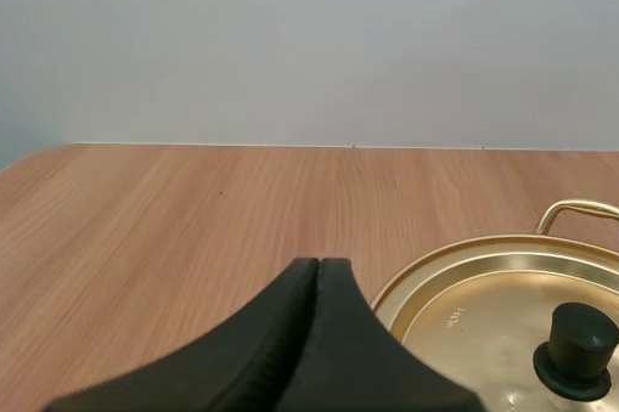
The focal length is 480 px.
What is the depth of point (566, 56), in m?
0.462
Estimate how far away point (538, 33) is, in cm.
45.1
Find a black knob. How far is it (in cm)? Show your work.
Location: (570, 363)
Endpoints: (561, 394), (599, 311)
Size in pixels = √((599 − 561)² + (394 − 311)²) = 91 px
Actual size ≈ 3.3 cm
Distance from the camera = focal length × actual size ÷ size in pixels = 480 × 3.3 ÷ 91 = 17.4 cm
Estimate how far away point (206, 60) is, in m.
0.463
